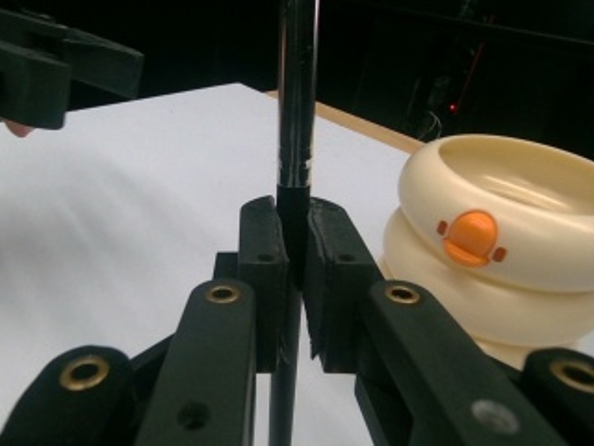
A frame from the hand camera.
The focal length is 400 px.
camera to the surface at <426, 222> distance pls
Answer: Around 17.7 cm.
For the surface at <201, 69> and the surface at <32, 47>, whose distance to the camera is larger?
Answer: The surface at <201, 69>.
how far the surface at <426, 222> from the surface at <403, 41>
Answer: Around 140.9 cm.
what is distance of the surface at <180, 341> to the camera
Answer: Around 5.8 cm.
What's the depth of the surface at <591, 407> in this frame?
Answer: Around 5.4 cm.
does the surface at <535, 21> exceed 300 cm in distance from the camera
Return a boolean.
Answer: False
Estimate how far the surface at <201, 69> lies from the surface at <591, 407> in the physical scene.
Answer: Around 140.4 cm.
